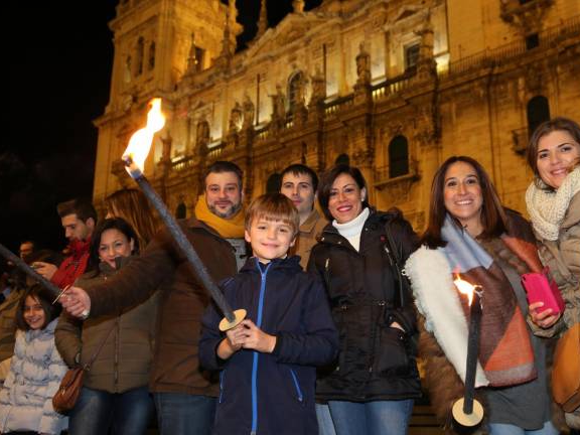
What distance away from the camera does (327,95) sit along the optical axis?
83.1 feet

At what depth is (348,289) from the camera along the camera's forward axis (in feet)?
11.5

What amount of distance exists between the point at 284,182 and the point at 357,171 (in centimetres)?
80

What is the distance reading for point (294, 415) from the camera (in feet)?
9.27

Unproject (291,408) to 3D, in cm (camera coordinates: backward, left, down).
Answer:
(-284, -1, 95)

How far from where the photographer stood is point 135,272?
3.47m

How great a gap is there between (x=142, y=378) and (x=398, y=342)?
187cm

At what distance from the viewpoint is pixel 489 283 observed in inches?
126

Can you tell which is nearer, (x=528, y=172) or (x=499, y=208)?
(x=499, y=208)

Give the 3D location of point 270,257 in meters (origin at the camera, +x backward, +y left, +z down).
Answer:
(-3.12, 0.11, 0.22)

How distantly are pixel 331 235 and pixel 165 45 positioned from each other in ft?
104

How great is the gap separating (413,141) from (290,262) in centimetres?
1858

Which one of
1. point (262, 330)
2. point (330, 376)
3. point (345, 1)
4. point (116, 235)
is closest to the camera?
point (262, 330)

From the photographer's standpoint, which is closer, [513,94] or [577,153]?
[577,153]

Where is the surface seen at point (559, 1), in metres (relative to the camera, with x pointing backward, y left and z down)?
(-18.55, -8.80, -7.05)

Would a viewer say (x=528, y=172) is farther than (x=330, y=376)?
Yes

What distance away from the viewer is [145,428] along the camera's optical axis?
4.09 meters

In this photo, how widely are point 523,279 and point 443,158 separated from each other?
17854 mm

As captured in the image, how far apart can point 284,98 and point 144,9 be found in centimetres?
1314

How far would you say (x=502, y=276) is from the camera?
3258mm

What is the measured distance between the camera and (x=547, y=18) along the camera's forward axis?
734 inches

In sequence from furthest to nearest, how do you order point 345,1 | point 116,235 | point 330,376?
point 345,1
point 116,235
point 330,376

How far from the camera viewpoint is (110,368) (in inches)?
160
